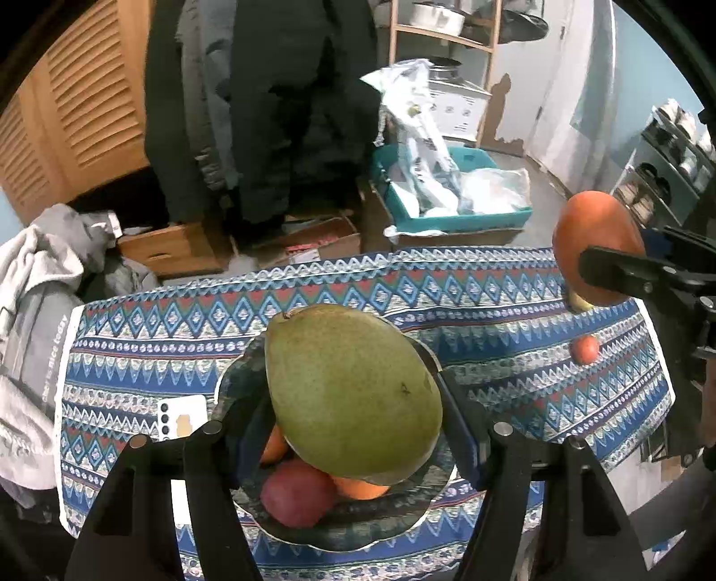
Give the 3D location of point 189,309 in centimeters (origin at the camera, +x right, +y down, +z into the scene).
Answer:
(-22.8, 1.1, 32.8)

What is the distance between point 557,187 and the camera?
134.1 cm

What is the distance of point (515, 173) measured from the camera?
0.479 m

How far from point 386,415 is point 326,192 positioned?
2.172 feet

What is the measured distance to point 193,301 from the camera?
331mm

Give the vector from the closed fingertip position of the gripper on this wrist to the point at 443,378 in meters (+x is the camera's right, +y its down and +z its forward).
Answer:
(0.035, -0.004, -0.028)

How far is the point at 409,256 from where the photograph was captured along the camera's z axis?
0.377 metres

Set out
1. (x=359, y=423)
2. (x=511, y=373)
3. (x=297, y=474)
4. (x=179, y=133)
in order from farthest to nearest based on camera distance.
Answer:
(x=179, y=133)
(x=511, y=373)
(x=297, y=474)
(x=359, y=423)

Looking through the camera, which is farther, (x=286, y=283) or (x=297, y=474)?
(x=286, y=283)

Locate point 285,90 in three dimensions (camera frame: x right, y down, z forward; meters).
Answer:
(-0.111, -0.331, 0.327)

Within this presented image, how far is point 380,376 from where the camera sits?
0.259 ft

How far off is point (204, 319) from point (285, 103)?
35.4 cm

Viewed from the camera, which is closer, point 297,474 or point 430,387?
point 430,387

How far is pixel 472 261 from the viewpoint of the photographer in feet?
1.276

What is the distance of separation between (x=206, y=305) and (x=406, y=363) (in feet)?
1.077

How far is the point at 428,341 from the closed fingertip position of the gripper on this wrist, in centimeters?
20.4

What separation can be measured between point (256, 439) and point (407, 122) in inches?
19.95

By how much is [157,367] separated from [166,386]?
30mm

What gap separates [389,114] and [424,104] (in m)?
0.161

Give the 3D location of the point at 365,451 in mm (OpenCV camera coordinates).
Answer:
(3, 45, 74)

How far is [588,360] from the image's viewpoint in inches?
11.87

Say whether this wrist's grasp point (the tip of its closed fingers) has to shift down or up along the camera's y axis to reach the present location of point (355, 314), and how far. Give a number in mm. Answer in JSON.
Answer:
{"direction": "up", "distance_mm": 30}

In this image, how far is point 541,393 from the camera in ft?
0.987

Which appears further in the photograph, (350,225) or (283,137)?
(350,225)

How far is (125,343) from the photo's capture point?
0.291 metres

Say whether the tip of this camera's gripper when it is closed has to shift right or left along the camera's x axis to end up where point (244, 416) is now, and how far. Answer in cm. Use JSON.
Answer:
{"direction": "left", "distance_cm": 3.5}

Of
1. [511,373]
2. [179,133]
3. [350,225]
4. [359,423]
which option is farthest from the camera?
[350,225]
